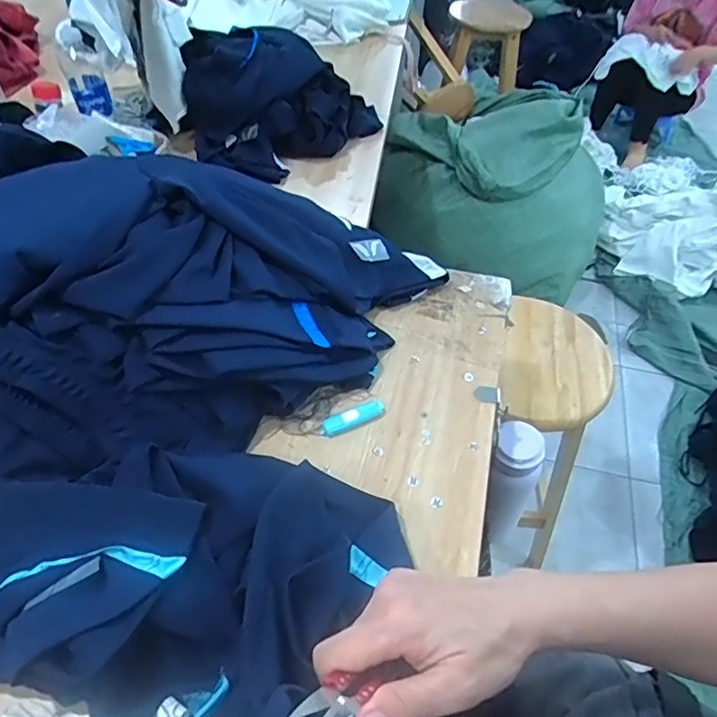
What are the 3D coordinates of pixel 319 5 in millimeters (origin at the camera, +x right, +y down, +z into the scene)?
(-94, -841, 1331)

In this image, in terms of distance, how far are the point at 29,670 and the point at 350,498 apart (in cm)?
27.1

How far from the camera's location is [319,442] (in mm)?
590

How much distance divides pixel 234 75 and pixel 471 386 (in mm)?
678

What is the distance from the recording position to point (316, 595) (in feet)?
1.365

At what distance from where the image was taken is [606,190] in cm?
208.3

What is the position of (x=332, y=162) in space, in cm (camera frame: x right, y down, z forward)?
(-4.7, -36.0, 102.2)

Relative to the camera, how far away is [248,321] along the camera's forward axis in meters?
0.568

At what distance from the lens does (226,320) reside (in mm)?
558

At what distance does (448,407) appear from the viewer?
62.4 cm

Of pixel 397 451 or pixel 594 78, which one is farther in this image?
pixel 594 78

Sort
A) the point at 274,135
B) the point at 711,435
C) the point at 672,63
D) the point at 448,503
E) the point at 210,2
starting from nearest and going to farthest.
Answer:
the point at 448,503 → the point at 274,135 → the point at 210,2 → the point at 711,435 → the point at 672,63

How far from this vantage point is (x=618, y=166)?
7.354 feet

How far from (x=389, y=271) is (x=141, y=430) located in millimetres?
352

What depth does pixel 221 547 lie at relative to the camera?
1.534 ft

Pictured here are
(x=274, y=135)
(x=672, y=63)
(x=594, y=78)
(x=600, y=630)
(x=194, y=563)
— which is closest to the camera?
(x=600, y=630)

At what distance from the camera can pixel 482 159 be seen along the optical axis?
1469mm

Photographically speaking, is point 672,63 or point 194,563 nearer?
point 194,563

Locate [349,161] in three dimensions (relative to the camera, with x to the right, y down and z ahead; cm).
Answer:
(-1.8, -36.5, 103.1)

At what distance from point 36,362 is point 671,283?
1.858 metres

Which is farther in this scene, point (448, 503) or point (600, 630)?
point (448, 503)

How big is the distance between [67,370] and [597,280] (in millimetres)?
1765

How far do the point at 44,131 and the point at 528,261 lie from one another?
133.1cm
